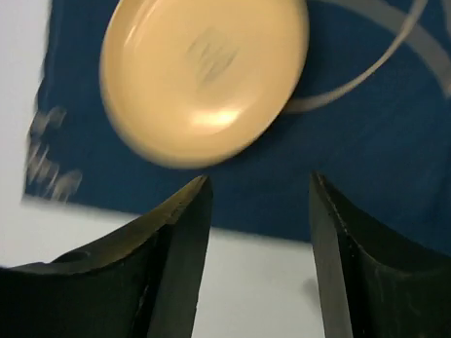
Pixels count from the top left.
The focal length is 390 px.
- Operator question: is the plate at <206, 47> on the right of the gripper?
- no
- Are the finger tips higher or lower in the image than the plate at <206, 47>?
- lower
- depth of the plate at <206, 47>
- 356 mm
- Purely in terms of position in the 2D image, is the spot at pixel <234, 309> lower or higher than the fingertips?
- lower
